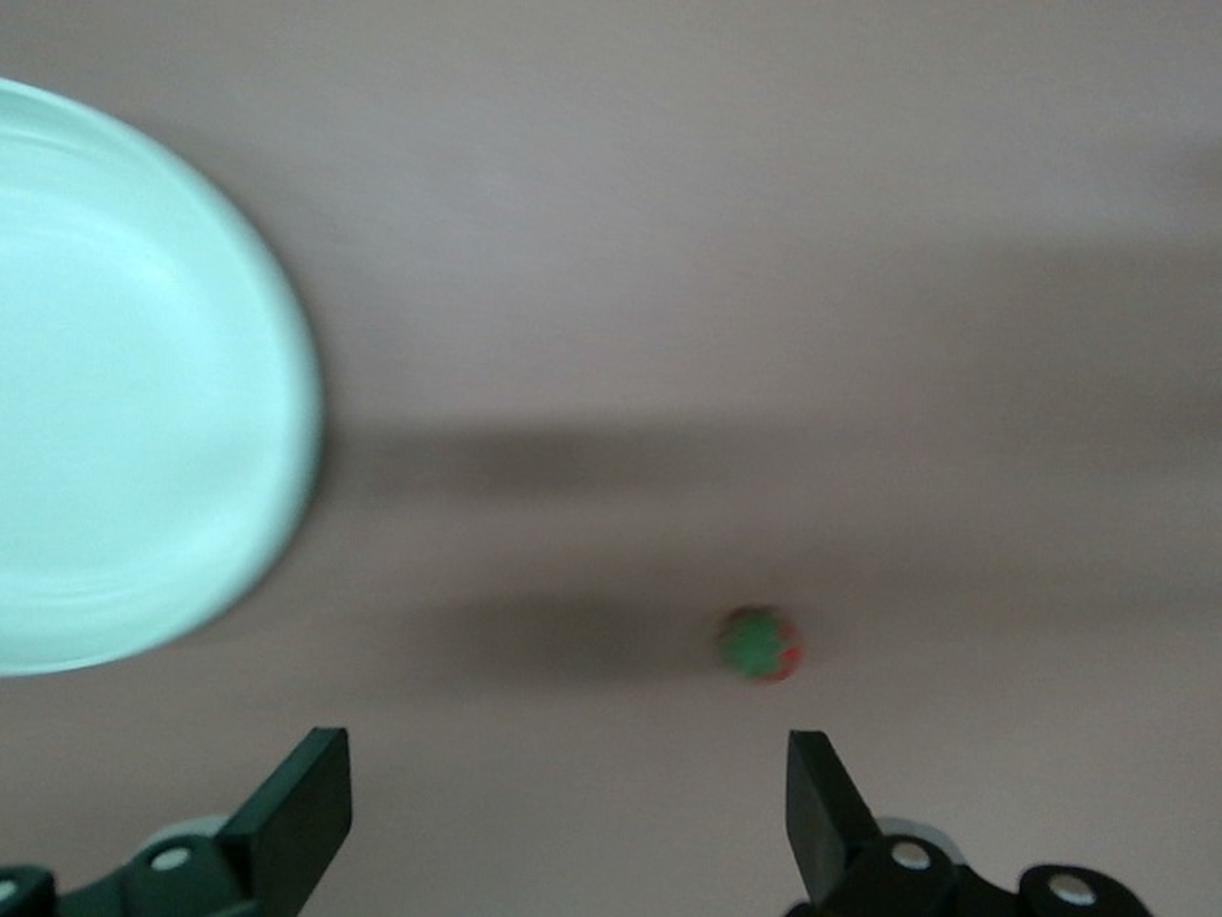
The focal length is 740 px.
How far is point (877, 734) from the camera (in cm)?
34.6
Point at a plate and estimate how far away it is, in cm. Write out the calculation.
Position in the image: (115, 381)
Endpoints: (161, 146), (161, 642)
Size in the image = 642 - 146 = 496 px
Physical size ≈ 17.0 cm
Depth = focal length · physical size / size in the image = 740 · 17.0 / 496 = 25.4 cm
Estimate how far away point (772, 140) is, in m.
0.288
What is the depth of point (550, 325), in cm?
28.8
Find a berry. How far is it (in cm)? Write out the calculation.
Position in the image: (762, 644)
Endpoints: (716, 644), (799, 644)
Size in the image = 799 - 716 = 83 px
Physical size ≈ 3.5 cm
Depth = focal length · physical size / size in the image = 740 · 3.5 / 83 = 31.2 cm
